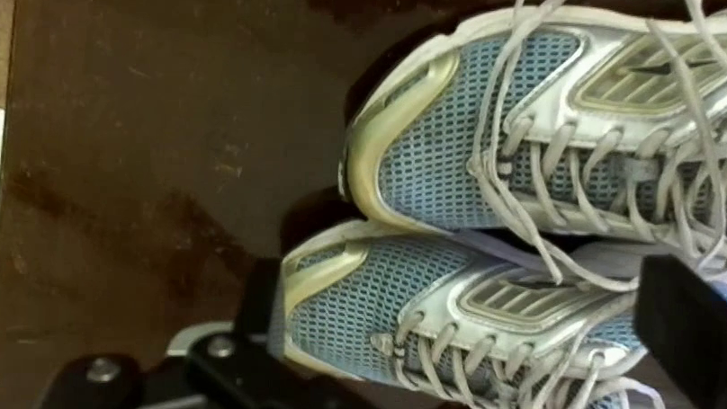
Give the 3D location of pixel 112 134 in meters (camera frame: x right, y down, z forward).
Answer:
(-0.138, -0.038, 0.356)

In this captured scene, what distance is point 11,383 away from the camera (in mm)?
438

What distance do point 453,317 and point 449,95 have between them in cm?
10.3

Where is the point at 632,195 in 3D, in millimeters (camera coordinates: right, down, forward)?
(105, -4, 263)

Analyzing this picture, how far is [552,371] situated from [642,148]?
10.1 cm

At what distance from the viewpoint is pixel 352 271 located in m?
0.33

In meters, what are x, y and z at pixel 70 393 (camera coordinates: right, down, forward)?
(-0.045, 0.029, 0.101)

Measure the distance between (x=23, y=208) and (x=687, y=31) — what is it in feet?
1.15

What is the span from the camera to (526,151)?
11.06 inches

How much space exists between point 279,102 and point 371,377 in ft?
0.50

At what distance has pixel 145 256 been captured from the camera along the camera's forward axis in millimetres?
392

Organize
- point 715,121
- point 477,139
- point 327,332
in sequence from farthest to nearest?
point 327,332, point 477,139, point 715,121

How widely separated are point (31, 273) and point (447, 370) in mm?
259

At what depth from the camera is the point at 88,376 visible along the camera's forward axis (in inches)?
4.07

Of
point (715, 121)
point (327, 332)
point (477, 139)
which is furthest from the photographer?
point (327, 332)

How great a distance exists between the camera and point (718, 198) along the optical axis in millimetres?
239

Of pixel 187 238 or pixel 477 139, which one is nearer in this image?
pixel 477 139

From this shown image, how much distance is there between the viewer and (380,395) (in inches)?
17.23

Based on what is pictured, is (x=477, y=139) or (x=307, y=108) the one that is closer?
(x=477, y=139)

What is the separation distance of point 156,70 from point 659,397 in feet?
0.93

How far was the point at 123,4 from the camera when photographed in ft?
1.06

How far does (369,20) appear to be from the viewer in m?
0.33
